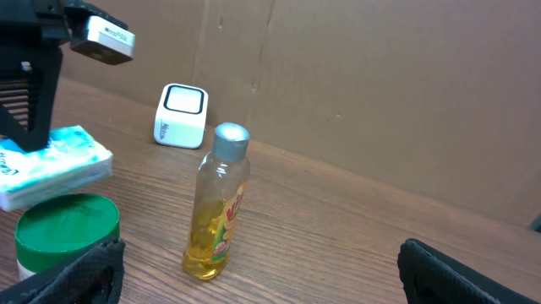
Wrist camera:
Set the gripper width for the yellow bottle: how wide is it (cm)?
4.1
